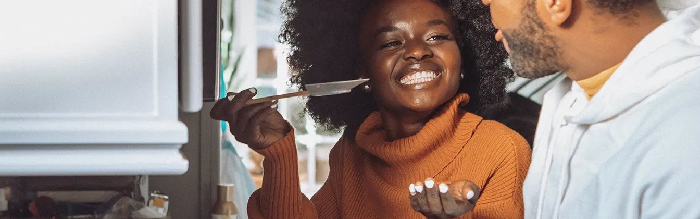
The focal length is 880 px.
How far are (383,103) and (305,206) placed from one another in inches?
10.3

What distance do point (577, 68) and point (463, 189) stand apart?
299 mm

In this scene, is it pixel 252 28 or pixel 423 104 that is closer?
pixel 423 104

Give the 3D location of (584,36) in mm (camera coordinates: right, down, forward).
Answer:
(341, -106, 1278)

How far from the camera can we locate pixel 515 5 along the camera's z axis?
1335 mm

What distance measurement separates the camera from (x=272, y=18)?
5.03m

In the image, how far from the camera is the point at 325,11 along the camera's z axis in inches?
77.3

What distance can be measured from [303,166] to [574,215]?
3936 mm

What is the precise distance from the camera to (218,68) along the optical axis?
1.65 meters

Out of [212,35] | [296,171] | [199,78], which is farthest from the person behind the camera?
[296,171]

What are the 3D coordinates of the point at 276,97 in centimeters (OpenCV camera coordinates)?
(-13, -2, 159)

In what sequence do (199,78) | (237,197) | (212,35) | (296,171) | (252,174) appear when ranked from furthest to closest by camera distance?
(252,174) > (237,197) > (296,171) > (212,35) > (199,78)

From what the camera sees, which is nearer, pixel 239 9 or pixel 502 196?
pixel 502 196

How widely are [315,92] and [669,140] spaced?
2.17 ft

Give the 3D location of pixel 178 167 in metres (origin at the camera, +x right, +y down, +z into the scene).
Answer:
(-0.18, 0.06, 0.95)

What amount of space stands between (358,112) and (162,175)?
2.20 feet

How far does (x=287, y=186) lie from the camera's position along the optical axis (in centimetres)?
175

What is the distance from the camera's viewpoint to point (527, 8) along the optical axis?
132 cm

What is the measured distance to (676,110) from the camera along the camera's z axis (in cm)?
108

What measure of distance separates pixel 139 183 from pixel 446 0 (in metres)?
0.85

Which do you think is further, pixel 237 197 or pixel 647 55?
pixel 237 197

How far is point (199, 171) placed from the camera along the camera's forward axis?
7.89 ft

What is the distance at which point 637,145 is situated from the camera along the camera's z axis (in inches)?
43.8
